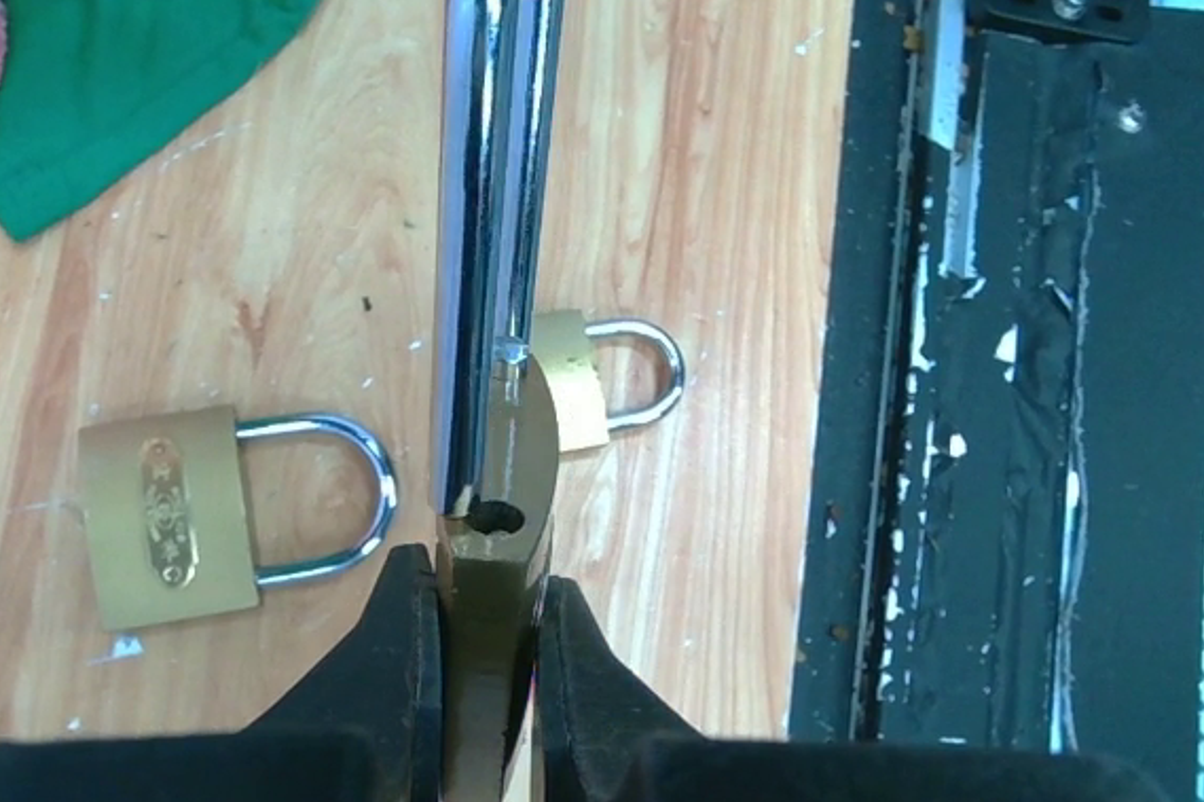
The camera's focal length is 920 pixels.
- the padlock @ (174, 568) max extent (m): 0.098
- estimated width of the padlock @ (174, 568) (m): 0.064
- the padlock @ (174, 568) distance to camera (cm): 28.8
